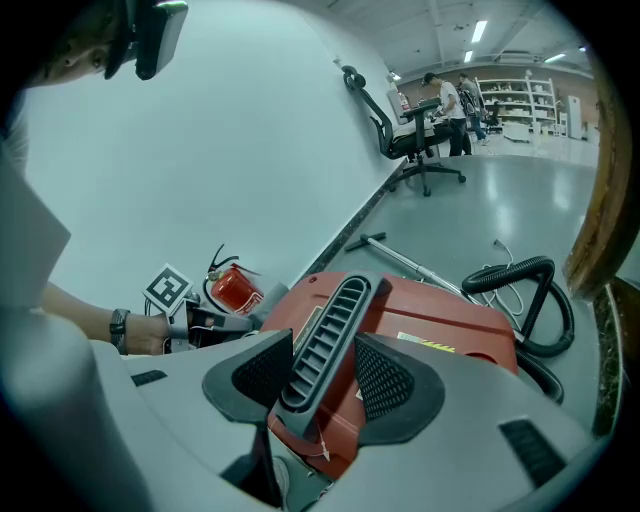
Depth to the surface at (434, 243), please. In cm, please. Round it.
66 centimetres

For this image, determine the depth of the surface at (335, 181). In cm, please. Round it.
88 centimetres

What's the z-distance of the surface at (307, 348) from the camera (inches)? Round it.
4 inches

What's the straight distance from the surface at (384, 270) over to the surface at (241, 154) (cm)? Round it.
81 centimetres

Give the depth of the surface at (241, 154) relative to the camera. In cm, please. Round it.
50 centimetres

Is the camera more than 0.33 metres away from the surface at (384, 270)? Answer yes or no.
yes

